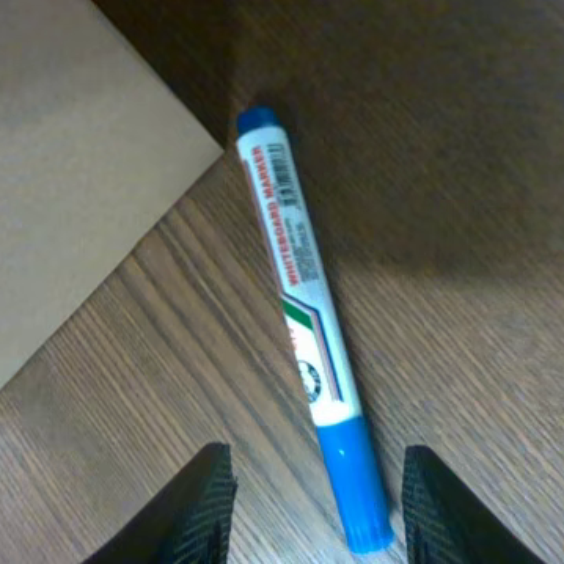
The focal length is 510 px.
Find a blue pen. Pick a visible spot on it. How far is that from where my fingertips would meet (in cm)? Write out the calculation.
Where the fingertips would meet: at (317, 467), depth ≈ 9.5 cm
Blue pen: at (263, 145), depth ≈ 15.9 cm
Ahead = object depth - fingertip depth = 15.9 - 9.5 = 6.4 cm
Right of the fingertips ≈ -1.7 cm
Down from the fingertips ≈ -7.7 cm
Distance = sqrt(ahead^2 + right^2 + down^2) = sqrt(6.4^2 + (-1.7)^2 + (-7.7)^2) = 10.2 cm
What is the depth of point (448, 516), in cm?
6.6
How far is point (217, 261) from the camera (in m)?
0.173
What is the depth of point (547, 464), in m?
0.153
